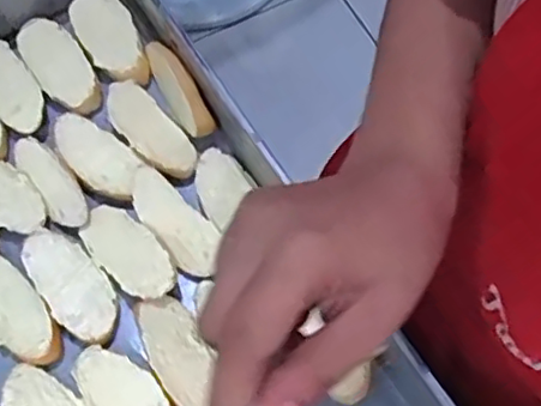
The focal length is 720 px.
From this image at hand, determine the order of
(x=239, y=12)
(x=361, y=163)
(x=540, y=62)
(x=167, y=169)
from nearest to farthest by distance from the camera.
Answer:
(x=540, y=62), (x=361, y=163), (x=167, y=169), (x=239, y=12)

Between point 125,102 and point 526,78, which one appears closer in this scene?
point 526,78

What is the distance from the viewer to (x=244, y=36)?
1332 millimetres

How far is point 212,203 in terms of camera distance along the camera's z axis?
502mm

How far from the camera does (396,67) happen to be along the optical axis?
1.248 feet

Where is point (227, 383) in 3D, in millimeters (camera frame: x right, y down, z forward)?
(-16, 65, 259)

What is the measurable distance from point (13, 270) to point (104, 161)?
9.9 centimetres

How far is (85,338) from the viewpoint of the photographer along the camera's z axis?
1.524 ft

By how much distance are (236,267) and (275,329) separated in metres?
0.04

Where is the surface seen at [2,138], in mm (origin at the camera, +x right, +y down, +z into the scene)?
(-200, -48, 525)

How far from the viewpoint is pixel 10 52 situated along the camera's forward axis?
0.55 m

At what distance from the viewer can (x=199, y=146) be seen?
0.52 meters

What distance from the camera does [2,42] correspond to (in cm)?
55.1

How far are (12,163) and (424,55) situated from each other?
0.31 m

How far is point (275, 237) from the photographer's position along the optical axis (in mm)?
275

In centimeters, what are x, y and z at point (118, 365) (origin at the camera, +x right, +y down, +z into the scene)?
(-9.6, 10.2, 44.8)

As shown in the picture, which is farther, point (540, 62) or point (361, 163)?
point (361, 163)

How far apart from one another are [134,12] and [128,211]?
0.17m

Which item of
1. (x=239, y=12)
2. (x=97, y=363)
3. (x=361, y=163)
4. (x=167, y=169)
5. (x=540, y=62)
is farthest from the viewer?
(x=239, y=12)

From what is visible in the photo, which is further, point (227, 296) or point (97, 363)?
point (97, 363)

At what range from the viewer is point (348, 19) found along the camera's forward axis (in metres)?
1.35
